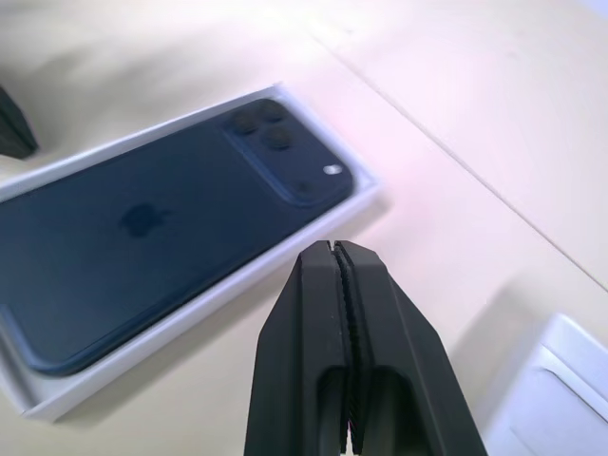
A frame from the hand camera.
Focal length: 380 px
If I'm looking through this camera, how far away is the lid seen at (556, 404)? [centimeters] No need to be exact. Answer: approximately 16 centimeters
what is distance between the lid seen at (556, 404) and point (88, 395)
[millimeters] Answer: approximately 187 millimeters
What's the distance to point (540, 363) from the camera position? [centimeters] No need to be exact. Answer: approximately 17 centimeters
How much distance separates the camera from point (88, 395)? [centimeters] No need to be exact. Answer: approximately 13 centimeters
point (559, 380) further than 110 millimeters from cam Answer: yes
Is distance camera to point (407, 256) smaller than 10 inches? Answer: yes
